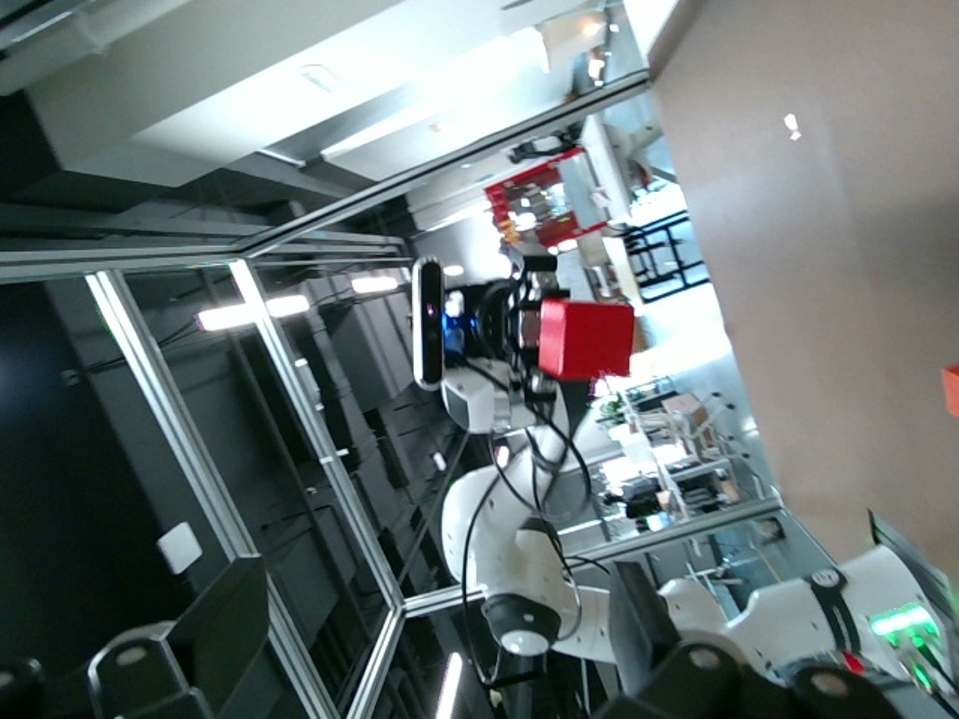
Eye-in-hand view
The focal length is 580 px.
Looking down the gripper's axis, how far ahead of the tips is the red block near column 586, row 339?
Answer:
8.1 inches.
